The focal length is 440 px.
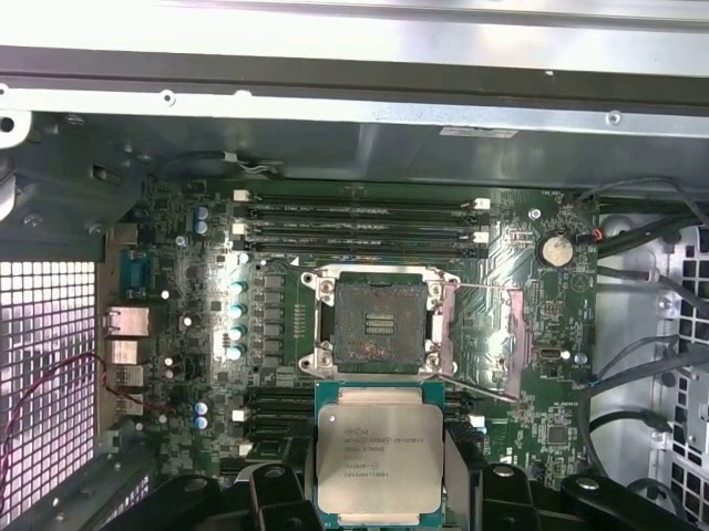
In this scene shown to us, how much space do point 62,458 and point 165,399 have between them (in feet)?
0.23

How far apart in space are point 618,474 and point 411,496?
0.24 m

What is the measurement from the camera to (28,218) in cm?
16.6

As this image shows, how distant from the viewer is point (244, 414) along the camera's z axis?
26.9 centimetres

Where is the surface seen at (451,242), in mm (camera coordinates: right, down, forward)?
(63, -18, 286)

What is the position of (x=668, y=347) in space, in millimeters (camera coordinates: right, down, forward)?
(221, 54, 304)

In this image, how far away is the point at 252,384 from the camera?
0.942 feet

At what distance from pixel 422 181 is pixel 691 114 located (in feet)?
0.52

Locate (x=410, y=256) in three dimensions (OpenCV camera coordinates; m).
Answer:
(0.037, -0.010, 0.286)

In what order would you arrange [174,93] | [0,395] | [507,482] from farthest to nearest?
[0,395]
[174,93]
[507,482]

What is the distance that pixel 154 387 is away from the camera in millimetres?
282

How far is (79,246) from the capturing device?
230mm

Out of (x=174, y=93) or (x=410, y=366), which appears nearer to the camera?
(x=174, y=93)

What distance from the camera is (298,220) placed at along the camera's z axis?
11.18 inches

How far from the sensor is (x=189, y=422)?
28.6 centimetres

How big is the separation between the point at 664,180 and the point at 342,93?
21.3cm

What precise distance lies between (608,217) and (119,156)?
0.31 metres

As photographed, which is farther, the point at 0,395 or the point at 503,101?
the point at 0,395

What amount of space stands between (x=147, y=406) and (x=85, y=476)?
4.9 cm

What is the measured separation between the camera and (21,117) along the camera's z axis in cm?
13.4

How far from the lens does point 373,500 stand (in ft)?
0.48

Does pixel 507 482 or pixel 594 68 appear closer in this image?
pixel 507 482

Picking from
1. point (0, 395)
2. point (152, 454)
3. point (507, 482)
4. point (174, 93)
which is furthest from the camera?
point (152, 454)
